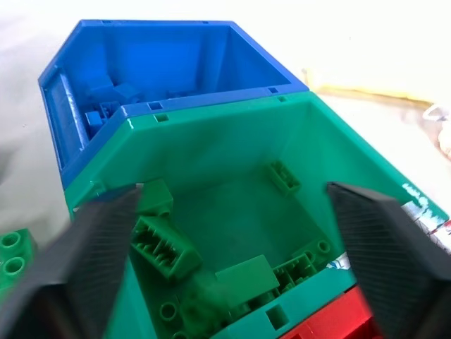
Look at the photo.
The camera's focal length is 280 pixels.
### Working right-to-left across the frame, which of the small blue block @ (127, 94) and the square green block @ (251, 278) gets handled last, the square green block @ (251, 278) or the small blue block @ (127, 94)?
the small blue block

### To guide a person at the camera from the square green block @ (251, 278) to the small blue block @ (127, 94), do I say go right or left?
left

